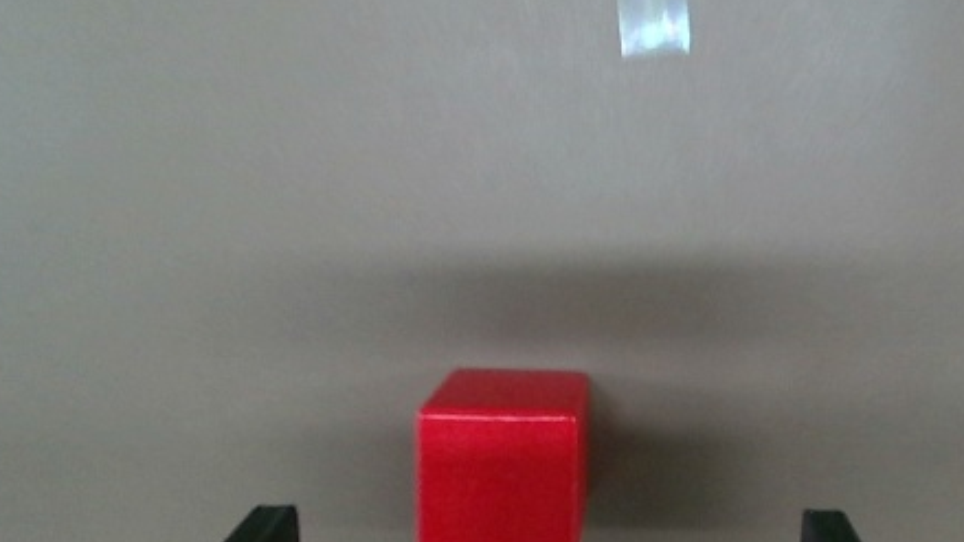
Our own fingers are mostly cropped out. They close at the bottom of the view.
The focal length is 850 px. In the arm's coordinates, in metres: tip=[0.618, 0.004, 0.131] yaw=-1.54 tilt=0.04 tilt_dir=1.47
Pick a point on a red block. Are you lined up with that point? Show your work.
Red block: at (499, 428)
Spot straight below the gripper: (593, 347)
Gap right in the image ≈ -0.025 m
Gap up in the image ≈ -0.012 m
Image right, in the arm's axes = (cos(yaw), sin(yaw)) = (cos(-1.54), sin(-1.54)) = (0.031, -1.000)
Image up, in the arm's axes = (-sin(yaw), cos(yaw)) = (1.000, 0.031)
Move = gap right × image right + gap up × image up = -0.025 × (0.031, -1.000) + (-0.012) × (1.000, 0.031) = (-0.013, 0.025) m
Goal = tip + move = (0.618, 0.004) + (-0.013, 0.025) = (0.605, 0.029) m
Distance to move = √((-0.013)² + 0.025²) = 0.028 m
Lined up (within 0.02 m)? 0.028 ≥ 0.02, so no
